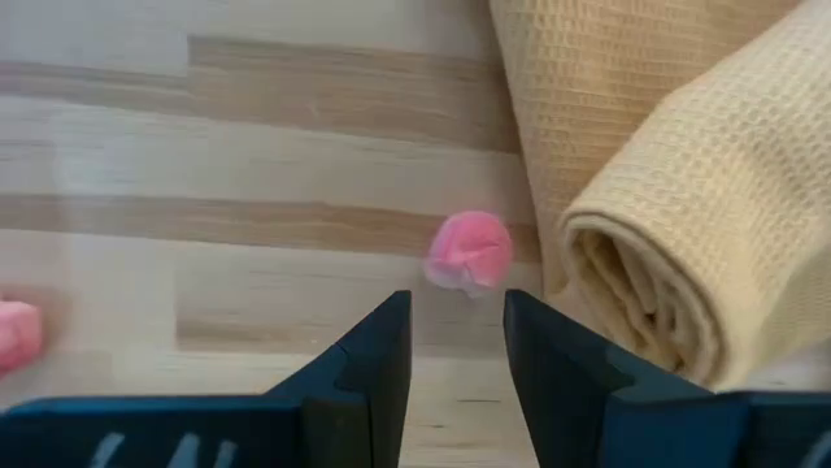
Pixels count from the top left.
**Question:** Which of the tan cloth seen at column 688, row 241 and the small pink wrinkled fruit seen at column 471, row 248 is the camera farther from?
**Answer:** the small pink wrinkled fruit

